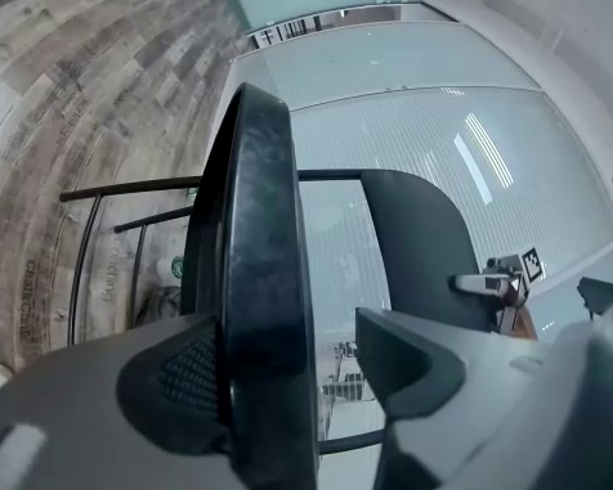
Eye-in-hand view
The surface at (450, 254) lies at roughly 32 centimeters from the camera.
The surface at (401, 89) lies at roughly 75 centimeters from the camera.
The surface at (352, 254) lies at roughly 68 centimeters from the camera.
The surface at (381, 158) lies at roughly 70 centimeters from the camera.
